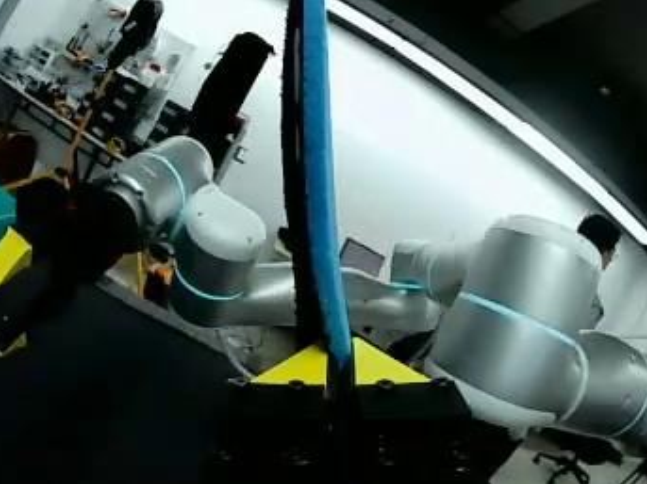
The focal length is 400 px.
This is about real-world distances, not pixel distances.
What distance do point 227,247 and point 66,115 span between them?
2948mm

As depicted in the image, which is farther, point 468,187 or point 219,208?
point 468,187

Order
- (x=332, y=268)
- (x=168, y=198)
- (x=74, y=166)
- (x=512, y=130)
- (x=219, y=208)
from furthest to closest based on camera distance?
1. (x=512, y=130)
2. (x=74, y=166)
3. (x=219, y=208)
4. (x=168, y=198)
5. (x=332, y=268)

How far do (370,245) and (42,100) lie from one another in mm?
3011

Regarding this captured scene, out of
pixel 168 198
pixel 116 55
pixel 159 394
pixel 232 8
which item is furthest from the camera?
pixel 232 8

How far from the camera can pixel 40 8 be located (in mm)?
2371

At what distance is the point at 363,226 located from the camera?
330.4 centimetres

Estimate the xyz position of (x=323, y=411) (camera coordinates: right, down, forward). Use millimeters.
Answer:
(0, 36, 79)

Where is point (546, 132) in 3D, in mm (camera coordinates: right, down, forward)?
(1892, -885, 2914)

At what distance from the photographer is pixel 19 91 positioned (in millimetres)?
2320

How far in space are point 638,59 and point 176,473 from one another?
359.1 cm

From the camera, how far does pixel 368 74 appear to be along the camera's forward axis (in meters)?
3.13

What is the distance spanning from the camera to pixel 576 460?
8.549 feet

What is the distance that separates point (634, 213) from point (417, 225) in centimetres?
233.9

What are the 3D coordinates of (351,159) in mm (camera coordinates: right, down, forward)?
(231, -678, 3212)

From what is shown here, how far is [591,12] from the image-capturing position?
2057 millimetres

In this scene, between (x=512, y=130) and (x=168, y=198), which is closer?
(x=168, y=198)

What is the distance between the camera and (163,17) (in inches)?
112.00

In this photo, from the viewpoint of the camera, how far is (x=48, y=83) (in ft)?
8.14

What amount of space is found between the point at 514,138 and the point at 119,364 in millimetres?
3657

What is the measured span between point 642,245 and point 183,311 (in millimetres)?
5193

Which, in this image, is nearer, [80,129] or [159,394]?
[159,394]

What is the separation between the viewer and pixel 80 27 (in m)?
2.73
